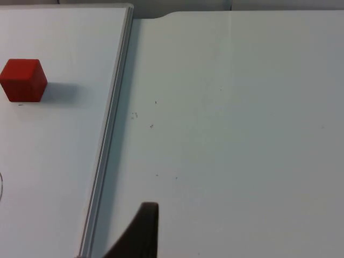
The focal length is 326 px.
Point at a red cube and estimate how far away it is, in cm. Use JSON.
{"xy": [23, 80], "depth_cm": 50.2}
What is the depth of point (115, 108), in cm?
53.3
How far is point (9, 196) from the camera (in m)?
0.431
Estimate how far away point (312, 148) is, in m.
0.475
